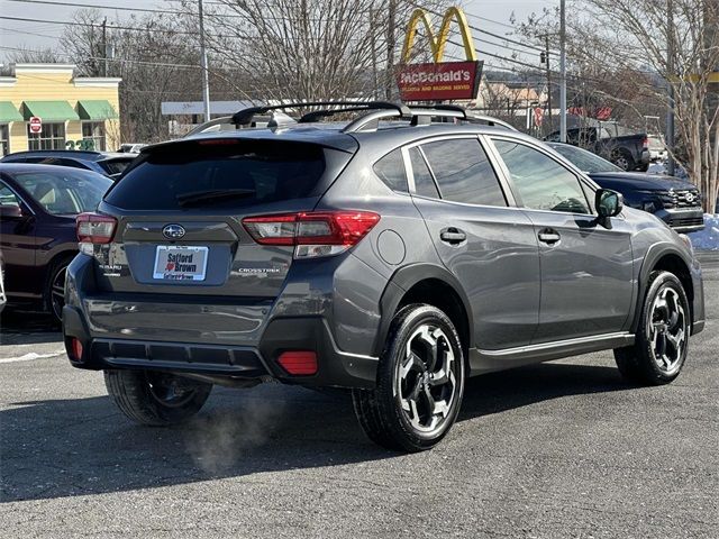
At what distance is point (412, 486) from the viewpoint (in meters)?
5.57

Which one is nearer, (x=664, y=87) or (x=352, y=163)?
(x=352, y=163)

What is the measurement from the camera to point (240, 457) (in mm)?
6176

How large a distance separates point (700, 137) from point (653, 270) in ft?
53.7

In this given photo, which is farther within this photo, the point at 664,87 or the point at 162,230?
the point at 664,87

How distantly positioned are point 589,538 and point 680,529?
40 cm

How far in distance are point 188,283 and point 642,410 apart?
9.38 ft

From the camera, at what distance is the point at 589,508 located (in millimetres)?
5203

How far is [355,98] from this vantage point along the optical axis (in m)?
21.6

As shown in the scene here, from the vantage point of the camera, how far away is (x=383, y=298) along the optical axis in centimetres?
591

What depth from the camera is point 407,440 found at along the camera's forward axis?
6070 mm

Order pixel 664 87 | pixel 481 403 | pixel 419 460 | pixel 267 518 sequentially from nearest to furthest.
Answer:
pixel 267 518
pixel 419 460
pixel 481 403
pixel 664 87

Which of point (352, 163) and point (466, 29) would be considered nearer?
point (352, 163)

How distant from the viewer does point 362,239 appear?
586 centimetres

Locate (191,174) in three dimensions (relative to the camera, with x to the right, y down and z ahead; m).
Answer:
(-0.85, -0.48, 6.31)

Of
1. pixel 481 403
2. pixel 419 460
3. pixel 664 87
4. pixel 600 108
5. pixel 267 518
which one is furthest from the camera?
pixel 600 108

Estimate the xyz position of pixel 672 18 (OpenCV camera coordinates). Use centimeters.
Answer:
(551, -442, 2184)

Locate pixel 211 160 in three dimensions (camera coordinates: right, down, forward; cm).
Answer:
(-75, -55, 627)

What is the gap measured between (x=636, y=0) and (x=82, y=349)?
17662 millimetres

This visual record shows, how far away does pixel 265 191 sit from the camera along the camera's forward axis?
19.6 ft

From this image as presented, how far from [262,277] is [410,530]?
4.82 ft

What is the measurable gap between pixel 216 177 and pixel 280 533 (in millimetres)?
2027

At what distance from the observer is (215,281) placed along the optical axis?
5.90 metres
